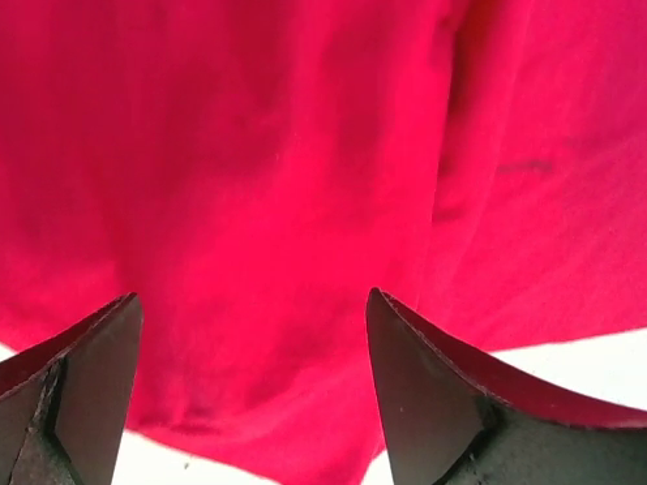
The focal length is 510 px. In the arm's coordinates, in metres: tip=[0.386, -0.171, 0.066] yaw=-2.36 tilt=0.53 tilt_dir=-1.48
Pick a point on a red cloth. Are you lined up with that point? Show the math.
Red cloth: at (241, 125)
Spot straight below the gripper: (207, 239)
Offset right in the picture ≈ 0.015 m
Offset up in the picture ≈ 0.040 m
Picture right, in the arm's axes = (cos(yaw), sin(yaw)) = (cos(-2.36), sin(-2.36)) = (-0.710, -0.704)
Picture up, in the arm's axes = (-sin(yaw), cos(yaw)) = (0.704, -0.710)
Move = offset right * picture right + offset up * picture up = 0.015 * (-0.710, -0.704) + 0.040 * (0.704, -0.710) = (0.018, -0.039) m
New position = tip + move = (0.386, -0.171) + (0.018, -0.039) = (0.404, -0.210) m
Distance to move = sqrt(0.018^2 + (-0.039)^2) = 0.043 m
Lined up (within 0.02 m)? 0.043 >= 0.02, so no
